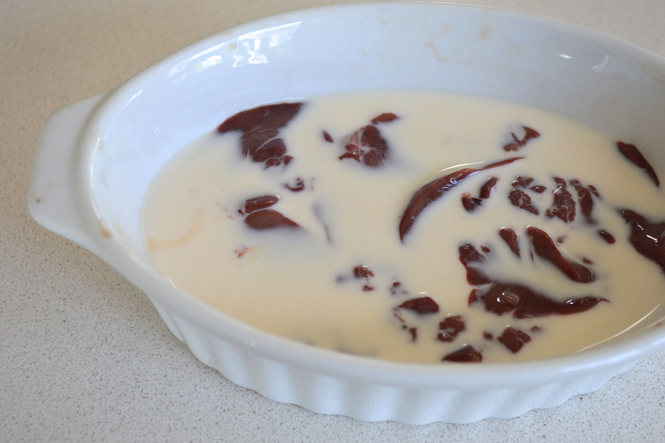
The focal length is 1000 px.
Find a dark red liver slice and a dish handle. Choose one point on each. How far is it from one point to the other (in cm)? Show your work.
Dark red liver slice: pixel (438, 192), depth ≈ 39.5 cm
Dish handle: pixel (61, 173), depth ≈ 34.2 cm
Gap across the image ≈ 13.5 cm
Depth gap = 39.5 - 34.2 = 5.3 cm
Total distance = √(gap across the image² + depth gap²) = √(13.5² + 5.3²) = 14.5 cm
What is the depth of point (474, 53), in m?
0.44
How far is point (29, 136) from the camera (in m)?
0.45
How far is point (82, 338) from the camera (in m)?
0.37
